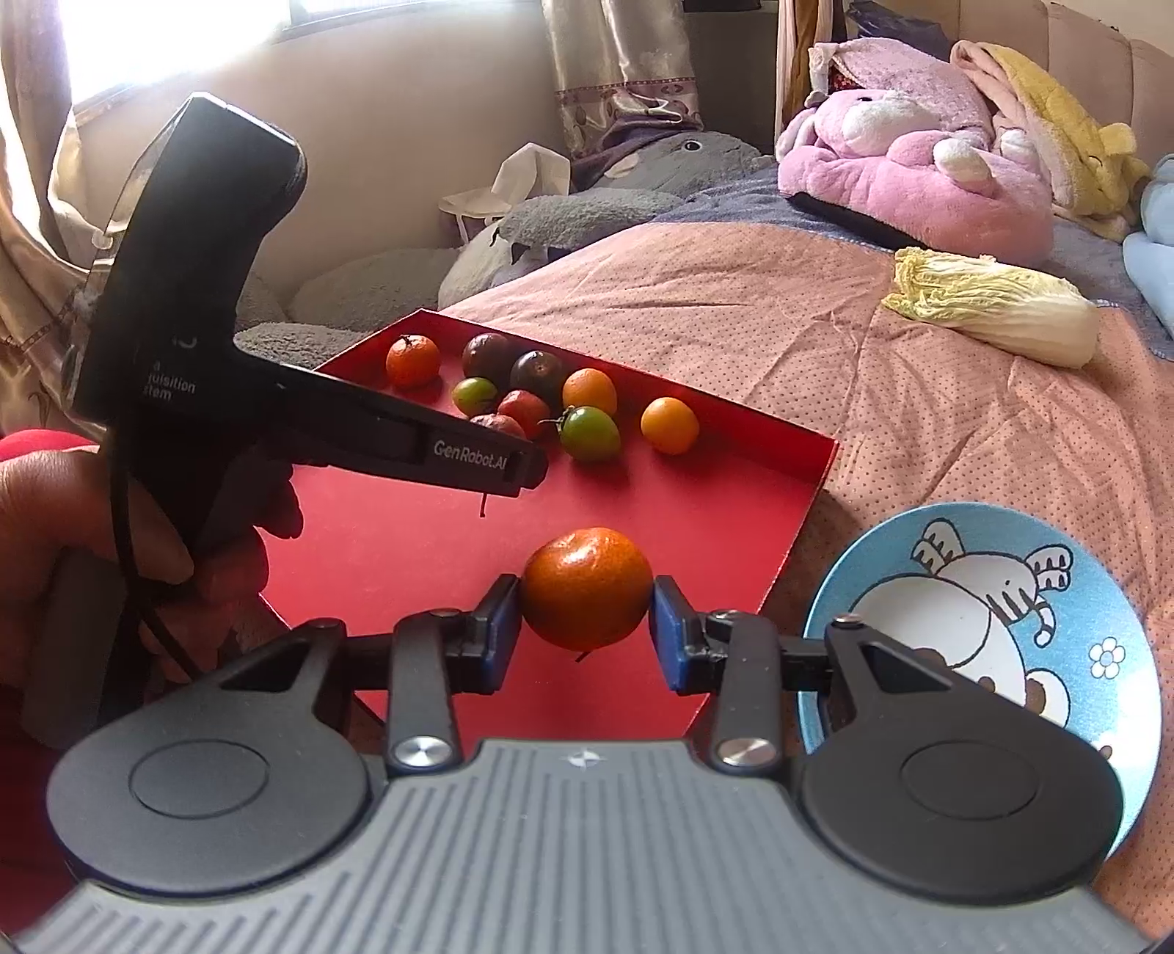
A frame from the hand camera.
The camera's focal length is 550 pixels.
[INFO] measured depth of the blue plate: 8.7 inches
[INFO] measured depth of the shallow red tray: 11.0 inches
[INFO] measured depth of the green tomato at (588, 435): 11.9 inches
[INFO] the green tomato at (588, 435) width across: 1.2 inches
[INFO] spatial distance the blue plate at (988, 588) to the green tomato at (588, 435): 9.2 inches
